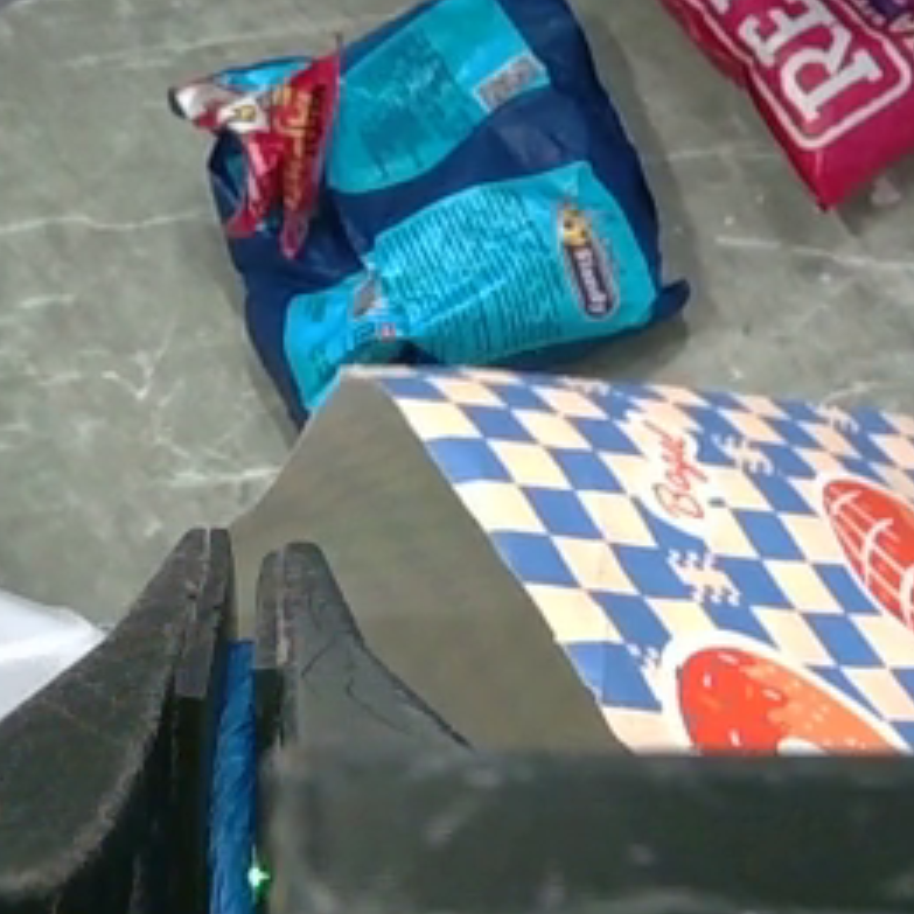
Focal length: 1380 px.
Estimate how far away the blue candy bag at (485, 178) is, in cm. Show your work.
Real span ~ 16.7 cm
Endpoints: (238, 274), (620, 127)
Span in pixels = sqrt((620 - 238)**2 + (274 - 127)**2) = 409 px
Distance from the camera = focal length * real span / span in pixels = 1380 * 16.7 / 409 = 56.3 cm
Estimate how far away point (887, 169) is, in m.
0.56
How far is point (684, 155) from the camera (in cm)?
58.8
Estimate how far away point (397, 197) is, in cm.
55.5
